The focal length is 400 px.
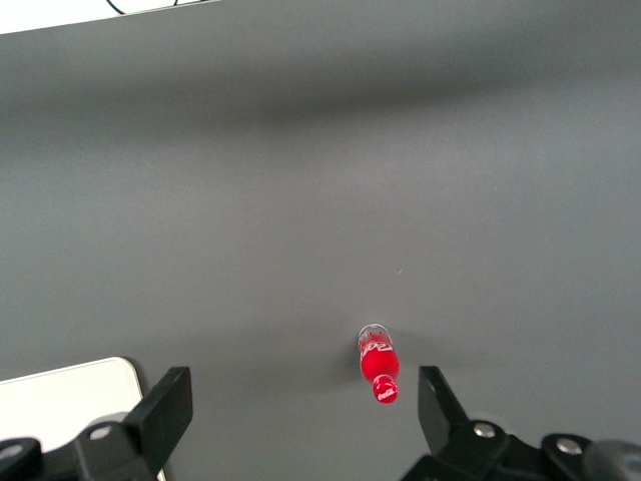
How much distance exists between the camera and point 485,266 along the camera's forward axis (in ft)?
2.038

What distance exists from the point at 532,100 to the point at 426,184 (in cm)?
19.9

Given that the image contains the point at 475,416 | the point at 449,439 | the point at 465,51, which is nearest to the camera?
the point at 449,439

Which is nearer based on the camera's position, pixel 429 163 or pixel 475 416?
pixel 429 163

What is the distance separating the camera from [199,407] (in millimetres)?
679

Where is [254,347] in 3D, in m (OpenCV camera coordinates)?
(-0.117, 0.178, 0.645)

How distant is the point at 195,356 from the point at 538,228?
0.582 metres

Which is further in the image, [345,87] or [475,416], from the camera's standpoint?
[475,416]

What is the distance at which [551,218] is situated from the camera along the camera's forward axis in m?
0.612

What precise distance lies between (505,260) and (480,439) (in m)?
0.574

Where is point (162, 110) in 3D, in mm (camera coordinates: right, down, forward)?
(-253, -196, 617)

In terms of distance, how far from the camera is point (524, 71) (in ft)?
1.963

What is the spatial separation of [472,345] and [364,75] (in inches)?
17.88

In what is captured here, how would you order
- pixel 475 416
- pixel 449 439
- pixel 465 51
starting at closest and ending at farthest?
pixel 449 439, pixel 465 51, pixel 475 416

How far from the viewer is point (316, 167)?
0.620m

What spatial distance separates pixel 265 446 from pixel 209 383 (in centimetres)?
14.2

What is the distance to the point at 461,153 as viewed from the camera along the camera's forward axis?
2.000 feet

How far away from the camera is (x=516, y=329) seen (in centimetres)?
62.9

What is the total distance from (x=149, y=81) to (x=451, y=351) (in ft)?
2.069

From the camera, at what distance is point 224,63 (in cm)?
60.8

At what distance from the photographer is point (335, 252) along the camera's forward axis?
62.9 centimetres

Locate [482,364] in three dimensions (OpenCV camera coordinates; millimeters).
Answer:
(248, 202, 637)
